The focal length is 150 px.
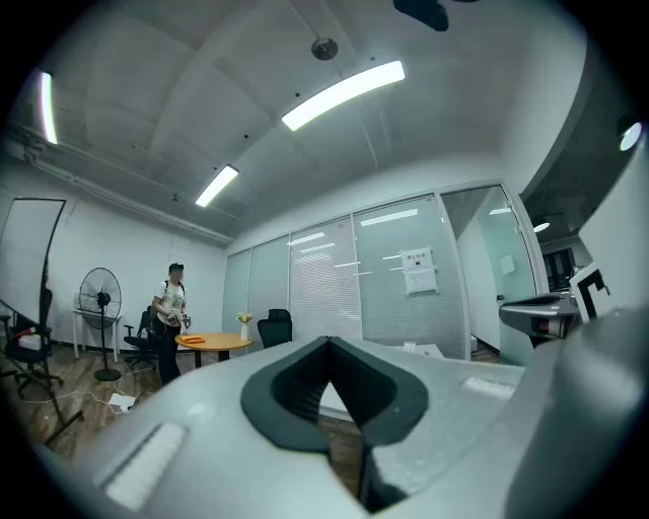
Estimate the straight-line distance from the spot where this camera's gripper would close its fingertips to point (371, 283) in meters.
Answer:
1.649

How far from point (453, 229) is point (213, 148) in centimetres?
370.9

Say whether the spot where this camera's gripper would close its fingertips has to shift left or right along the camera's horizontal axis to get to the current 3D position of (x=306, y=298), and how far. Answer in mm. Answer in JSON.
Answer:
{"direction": "left", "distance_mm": 284}

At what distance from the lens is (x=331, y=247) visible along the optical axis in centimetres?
202.3

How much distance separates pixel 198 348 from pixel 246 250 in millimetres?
2229

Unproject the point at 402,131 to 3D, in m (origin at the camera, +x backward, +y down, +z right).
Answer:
(-1.671, -1.886, 1.076)

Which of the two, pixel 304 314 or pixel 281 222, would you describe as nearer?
pixel 304 314

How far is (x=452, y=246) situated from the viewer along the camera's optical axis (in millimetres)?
1313

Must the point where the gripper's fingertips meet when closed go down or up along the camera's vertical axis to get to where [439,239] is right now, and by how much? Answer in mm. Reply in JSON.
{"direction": "up", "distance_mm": 291}

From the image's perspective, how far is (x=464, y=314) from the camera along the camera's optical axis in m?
1.122

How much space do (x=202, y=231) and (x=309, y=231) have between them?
95.61 inches

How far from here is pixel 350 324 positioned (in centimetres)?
167.0

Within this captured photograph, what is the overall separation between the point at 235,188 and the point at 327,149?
6.730 feet

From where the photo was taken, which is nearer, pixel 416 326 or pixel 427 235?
pixel 416 326

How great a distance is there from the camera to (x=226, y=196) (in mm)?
2949

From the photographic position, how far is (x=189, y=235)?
9.111 feet

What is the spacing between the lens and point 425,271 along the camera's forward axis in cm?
141.6

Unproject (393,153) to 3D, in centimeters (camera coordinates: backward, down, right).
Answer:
(-184.5, -157.9, 96.9)

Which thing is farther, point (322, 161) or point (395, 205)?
point (322, 161)

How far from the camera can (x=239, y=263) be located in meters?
3.041

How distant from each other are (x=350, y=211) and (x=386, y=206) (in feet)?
1.569

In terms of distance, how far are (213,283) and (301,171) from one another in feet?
10.115

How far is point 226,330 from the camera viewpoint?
2834mm

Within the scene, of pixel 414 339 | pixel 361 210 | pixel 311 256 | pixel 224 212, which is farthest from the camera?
pixel 224 212

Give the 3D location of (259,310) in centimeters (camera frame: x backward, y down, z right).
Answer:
(-243.1, 83.6, -116.5)

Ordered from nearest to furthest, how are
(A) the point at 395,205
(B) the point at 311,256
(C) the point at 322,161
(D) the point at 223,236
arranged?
1. (A) the point at 395,205
2. (B) the point at 311,256
3. (C) the point at 322,161
4. (D) the point at 223,236

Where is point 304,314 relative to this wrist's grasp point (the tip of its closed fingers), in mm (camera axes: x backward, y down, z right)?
(-1876, 658, -310)
